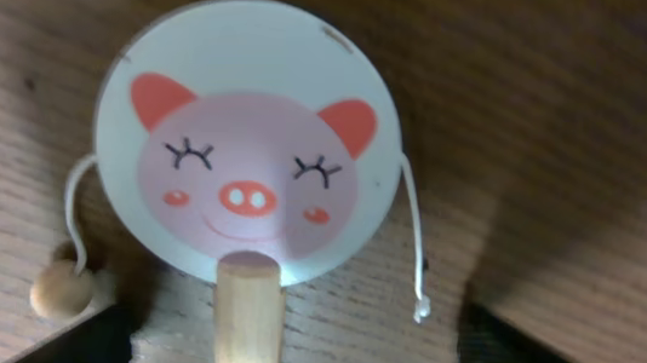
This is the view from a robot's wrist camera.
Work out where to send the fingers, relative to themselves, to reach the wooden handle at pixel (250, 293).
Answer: 0.6 cm left / 2.2 cm up / 1.4 cm back.
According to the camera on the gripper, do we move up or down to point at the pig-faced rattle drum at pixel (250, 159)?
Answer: Up.
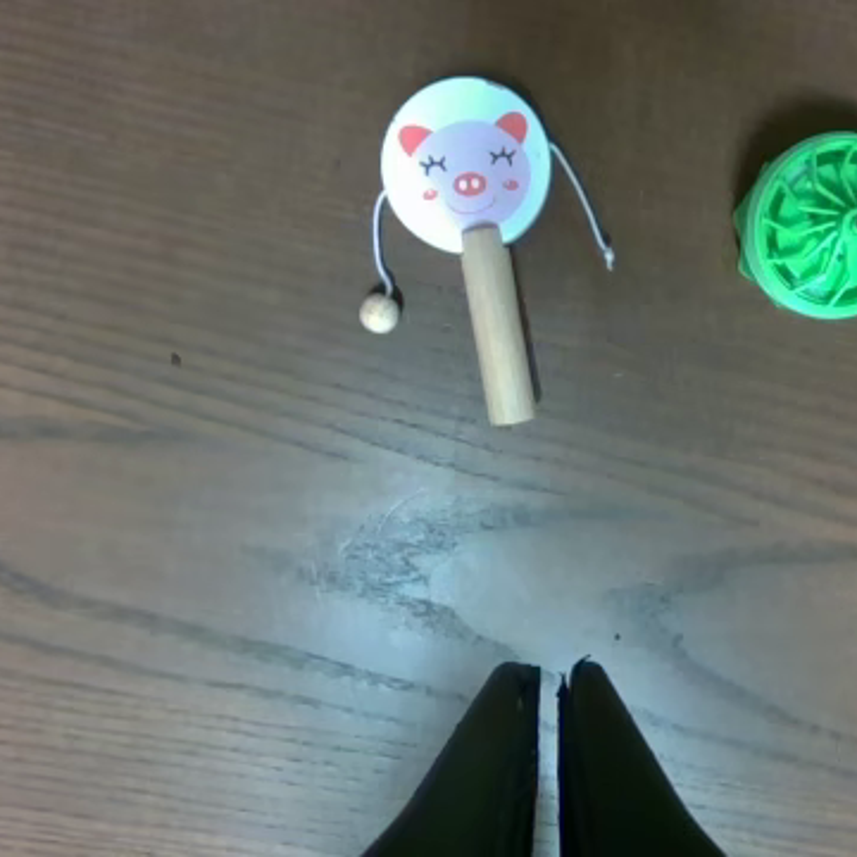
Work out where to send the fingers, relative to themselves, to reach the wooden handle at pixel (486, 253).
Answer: 1.4 cm left / 1.8 cm up / 15.7 cm forward.
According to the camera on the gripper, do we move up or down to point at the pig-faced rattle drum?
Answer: Up.
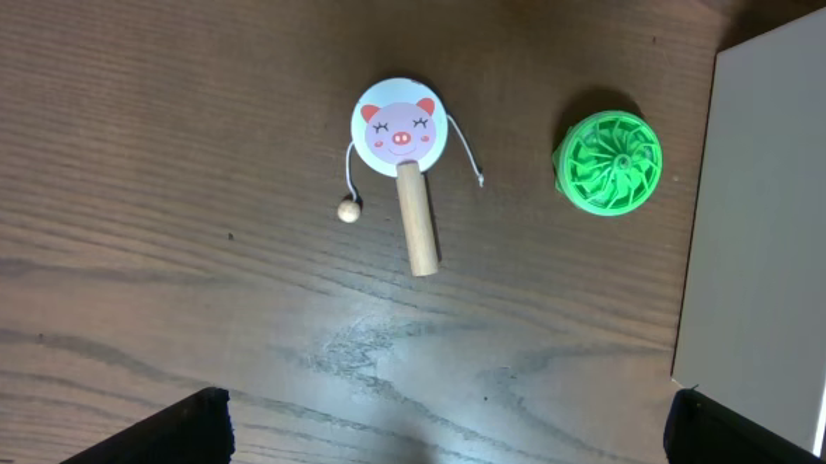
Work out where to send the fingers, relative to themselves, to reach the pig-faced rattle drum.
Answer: 2.1 cm left / 3.1 cm up / 16.8 cm forward.
